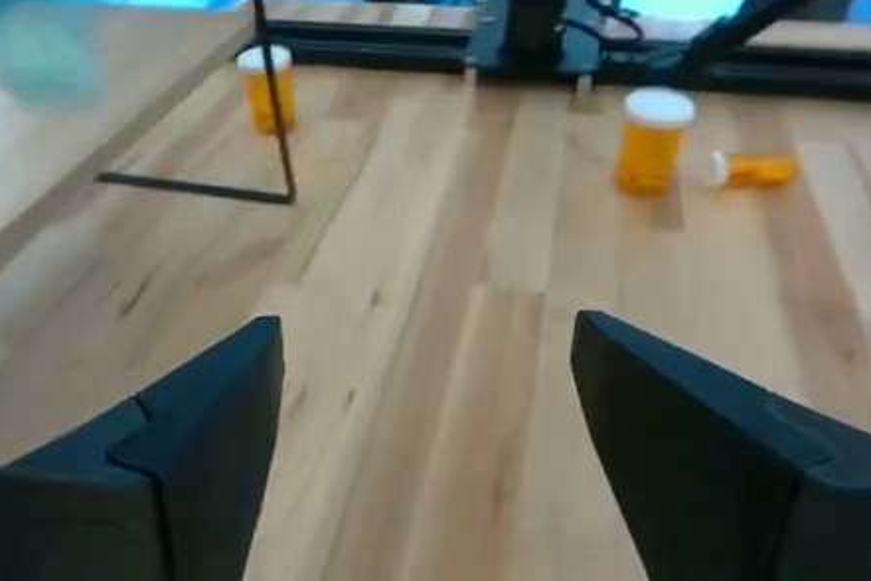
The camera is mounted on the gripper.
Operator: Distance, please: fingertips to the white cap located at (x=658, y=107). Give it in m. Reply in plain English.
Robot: Something like 0.399 m.
